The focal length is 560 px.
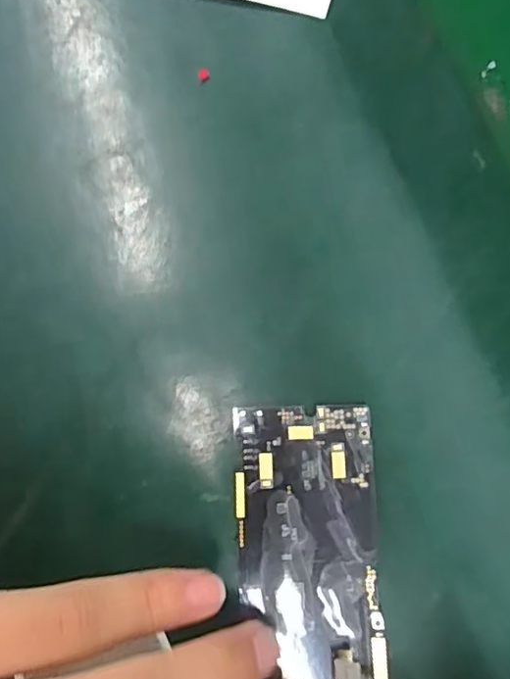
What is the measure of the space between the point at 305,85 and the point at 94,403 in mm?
145

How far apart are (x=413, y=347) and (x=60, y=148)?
0.497 feet

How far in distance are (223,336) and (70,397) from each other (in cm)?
5.7

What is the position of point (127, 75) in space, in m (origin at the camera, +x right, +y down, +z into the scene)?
(-0.052, -0.107, 0.222)

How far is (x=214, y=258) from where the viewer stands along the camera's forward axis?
20.8cm

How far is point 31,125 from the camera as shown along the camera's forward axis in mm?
215

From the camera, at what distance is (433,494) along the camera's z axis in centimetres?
18.9

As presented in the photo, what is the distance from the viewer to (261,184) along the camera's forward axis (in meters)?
0.211

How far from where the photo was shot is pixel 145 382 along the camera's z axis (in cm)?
19.6

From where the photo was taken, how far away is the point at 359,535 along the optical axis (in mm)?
184

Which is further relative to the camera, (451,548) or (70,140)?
(70,140)

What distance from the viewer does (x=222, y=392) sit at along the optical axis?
196 mm

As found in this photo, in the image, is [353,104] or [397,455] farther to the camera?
[353,104]

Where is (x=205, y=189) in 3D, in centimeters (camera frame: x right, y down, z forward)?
(-1.9, -5.7, 21.0)

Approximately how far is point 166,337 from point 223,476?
52mm

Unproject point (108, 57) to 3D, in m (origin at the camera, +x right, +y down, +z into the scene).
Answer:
(-0.060, -0.116, 0.224)

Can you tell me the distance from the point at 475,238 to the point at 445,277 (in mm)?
19

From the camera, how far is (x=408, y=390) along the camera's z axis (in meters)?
0.197

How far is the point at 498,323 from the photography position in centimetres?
19.9

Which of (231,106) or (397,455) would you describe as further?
(231,106)

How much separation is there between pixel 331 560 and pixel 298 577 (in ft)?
0.038
